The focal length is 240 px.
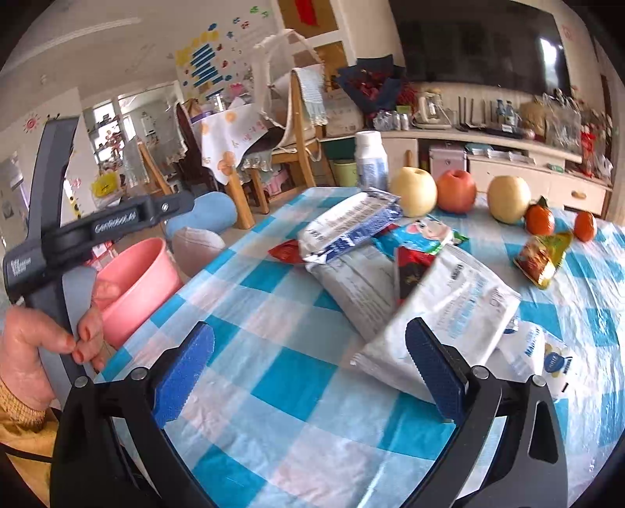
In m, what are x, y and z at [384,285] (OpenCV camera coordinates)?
(0.072, 0.029, 0.220)

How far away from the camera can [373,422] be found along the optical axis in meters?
0.137

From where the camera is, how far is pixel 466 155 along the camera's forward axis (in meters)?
1.027

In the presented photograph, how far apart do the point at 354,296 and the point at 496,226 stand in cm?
27.2

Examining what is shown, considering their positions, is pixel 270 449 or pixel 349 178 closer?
pixel 270 449

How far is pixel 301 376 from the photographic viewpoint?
0.602 ft

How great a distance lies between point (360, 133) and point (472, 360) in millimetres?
346

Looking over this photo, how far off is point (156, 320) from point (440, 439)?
34.0cm

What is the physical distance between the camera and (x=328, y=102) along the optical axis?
4.594ft

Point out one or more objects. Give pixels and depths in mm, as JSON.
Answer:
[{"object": "pink bin", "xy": [133, 288], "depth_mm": 256}, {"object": "cloth", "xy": [297, 390], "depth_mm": 172}]

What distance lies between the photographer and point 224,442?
0.138 meters

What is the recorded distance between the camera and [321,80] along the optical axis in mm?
1291

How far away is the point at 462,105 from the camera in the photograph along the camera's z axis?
107.2 centimetres

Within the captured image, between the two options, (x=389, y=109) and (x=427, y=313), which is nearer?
(x=427, y=313)

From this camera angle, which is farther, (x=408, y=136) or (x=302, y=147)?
(x=302, y=147)

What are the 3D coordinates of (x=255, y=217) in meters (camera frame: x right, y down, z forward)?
(-0.382, -0.266, 1.664)

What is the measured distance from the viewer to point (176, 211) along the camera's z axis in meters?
0.169

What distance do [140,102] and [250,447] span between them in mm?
5641
